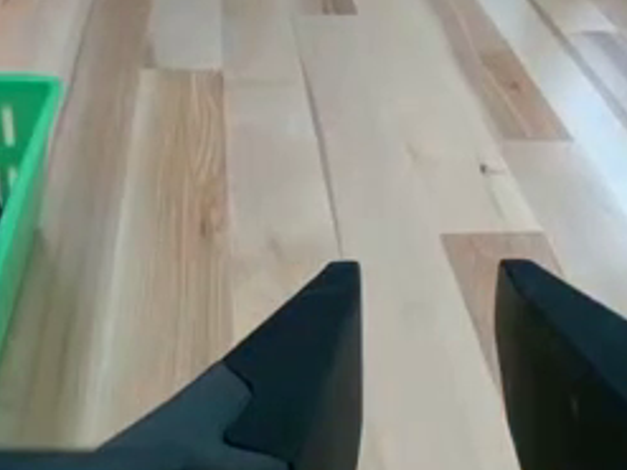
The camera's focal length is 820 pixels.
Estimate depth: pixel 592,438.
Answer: 2.9 inches
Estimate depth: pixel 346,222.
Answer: 13.8 inches
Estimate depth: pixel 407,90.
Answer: 17.6 inches
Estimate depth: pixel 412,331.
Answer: 11.9 inches
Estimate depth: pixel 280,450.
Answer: 2.5 inches
